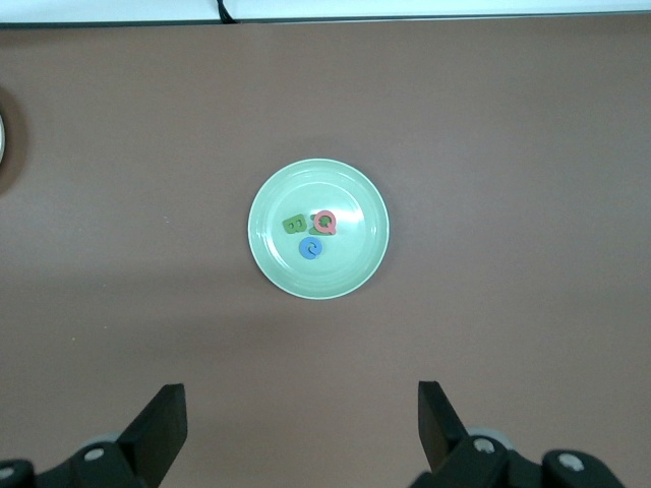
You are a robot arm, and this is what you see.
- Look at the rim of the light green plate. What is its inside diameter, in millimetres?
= 186
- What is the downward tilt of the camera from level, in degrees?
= 88
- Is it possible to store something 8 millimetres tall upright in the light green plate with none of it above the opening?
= yes
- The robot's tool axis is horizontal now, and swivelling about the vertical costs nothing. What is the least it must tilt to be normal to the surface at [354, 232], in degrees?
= 88
